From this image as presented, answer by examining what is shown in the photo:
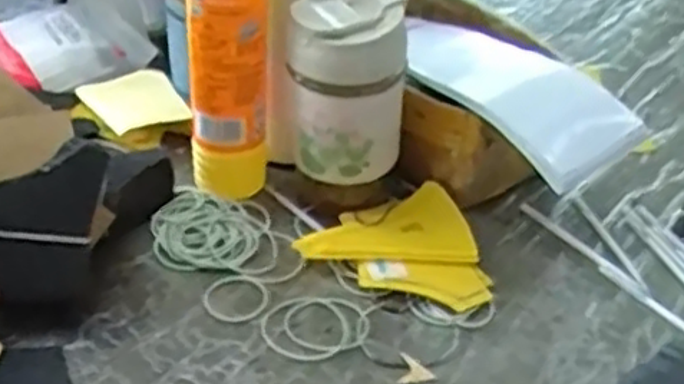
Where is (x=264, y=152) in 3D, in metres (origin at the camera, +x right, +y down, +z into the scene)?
(-0.058, -0.029, 0.652)

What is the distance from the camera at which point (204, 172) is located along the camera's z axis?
0.655 m

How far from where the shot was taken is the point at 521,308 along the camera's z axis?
0.579 m

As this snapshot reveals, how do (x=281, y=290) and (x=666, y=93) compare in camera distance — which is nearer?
(x=281, y=290)

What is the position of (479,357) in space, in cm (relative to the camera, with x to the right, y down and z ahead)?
(8.7, 10.4, 55.1)

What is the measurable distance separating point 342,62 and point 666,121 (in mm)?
357

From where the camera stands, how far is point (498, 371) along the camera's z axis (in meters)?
0.540

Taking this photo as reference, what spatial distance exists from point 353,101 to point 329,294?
0.130 metres

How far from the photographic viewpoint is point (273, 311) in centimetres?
56.9

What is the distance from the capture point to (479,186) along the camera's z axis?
2.151 ft

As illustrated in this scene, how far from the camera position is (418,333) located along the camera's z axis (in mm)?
566

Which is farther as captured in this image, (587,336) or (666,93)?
(666,93)

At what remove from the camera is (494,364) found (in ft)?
1.790

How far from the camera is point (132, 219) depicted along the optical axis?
24.56 inches

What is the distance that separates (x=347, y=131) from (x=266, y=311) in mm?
134

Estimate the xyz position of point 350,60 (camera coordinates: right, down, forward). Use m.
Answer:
(0.006, -0.085, 0.564)

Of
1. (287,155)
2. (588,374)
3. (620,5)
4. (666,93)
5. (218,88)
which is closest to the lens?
(588,374)

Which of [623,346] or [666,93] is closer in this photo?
[623,346]

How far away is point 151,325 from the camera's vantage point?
0.555 m

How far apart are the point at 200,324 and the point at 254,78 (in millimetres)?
170

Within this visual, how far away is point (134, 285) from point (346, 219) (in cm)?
15.6

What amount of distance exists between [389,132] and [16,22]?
38.2cm

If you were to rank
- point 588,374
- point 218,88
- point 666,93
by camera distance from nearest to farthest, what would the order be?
point 588,374 < point 218,88 < point 666,93
